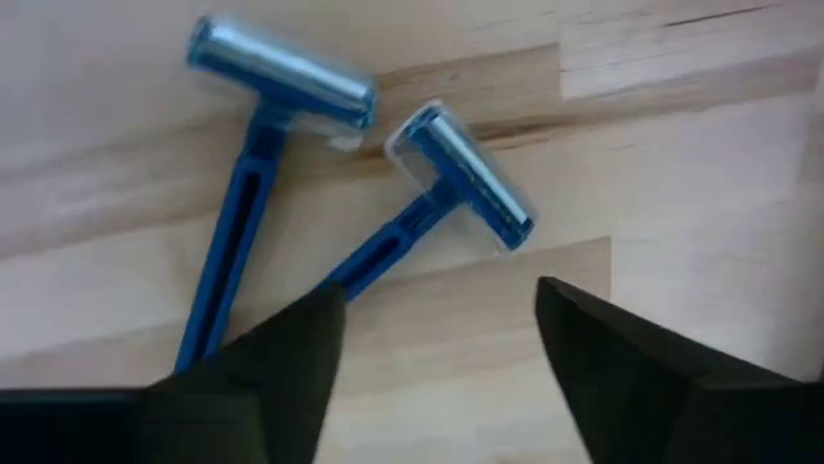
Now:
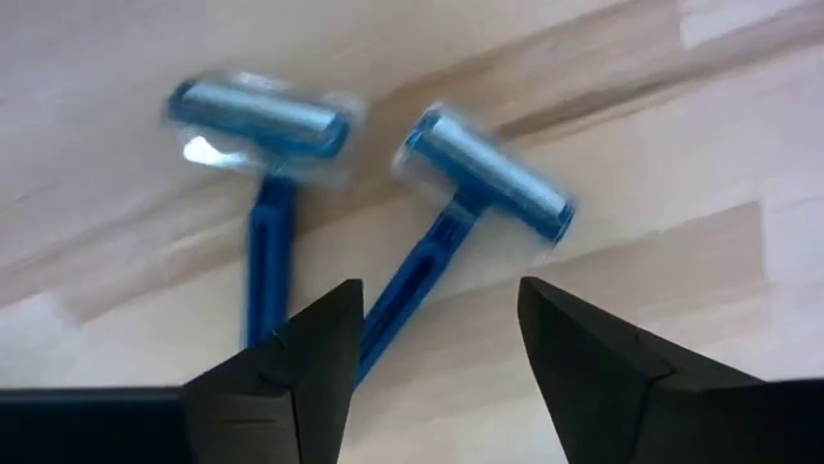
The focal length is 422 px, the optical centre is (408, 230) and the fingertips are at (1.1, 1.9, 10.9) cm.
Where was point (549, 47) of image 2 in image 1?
[450, 75]
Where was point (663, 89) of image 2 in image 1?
[540, 132]
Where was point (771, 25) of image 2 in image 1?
[627, 94]
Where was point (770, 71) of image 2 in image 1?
[624, 132]
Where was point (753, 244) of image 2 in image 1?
[604, 272]
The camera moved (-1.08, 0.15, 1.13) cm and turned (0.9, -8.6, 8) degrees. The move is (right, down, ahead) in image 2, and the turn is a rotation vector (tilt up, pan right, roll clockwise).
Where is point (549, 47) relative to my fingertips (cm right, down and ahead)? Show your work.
In image 1: (450, 75)
Lens distortion: small
With the camera's turn undone = (450, 75) rotated by (-0.9, 8.6, -8) degrees = (493, 70)
Disparity in x = 493 - 549 = -56 px
Pixels from centre = 493 - 408 = 85 px
Depth = (focal length · move right - pixels from centre · move ahead) / disparity = (422 · (-1.08) - 85 · 1.13) / (-56) = (-455.76 - 96.05) / (-56) = -551.81 / (-56) = 9.9 cm
Right of the camera = (x - centre x) · depth / focal length = (549 - 408) · 9.9 / 422 = 3.3 cm
Down from the camera = (y - centre y) · depth / focal length = (47 - 230) · 9.9 / 422 = -4.3 cm
From the fingertips = (right, down, depth) - fingertips = (3.3, -4.3, 9.9) - (1.1, 1.9, 10.9) = (2.2, -6.2, -1.0) cm
Between the fingers? no
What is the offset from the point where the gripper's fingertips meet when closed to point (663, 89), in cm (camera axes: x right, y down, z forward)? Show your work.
In image 1: (540, 132)
Lens distortion: small
With the camera's turn undone = (540, 132) rotated by (-0.9, 8.6, -8) degrees = (597, 111)
Disparity in x = 597 - 663 = -66 px
Pixels from centre = 597 - 408 = 189 px
Depth = (focal length · move right - pixels from centre · move ahead) / disparity = (422 · (-1.08) - 189 · 1.13) / (-66) = (-455.76 - 213.57) / (-66) = -669.33 / (-66) = 10.1 cm
Right of the camera ≈ 6.2 cm
Down from the camera ≈ -3.5 cm
From the fingertips = (right, down, depth) - fingertips = (6.2, -3.5, 10.1) - (1.1, 1.9, 10.9) = (5.1, -5.4, -0.8) cm
Between the fingers? no
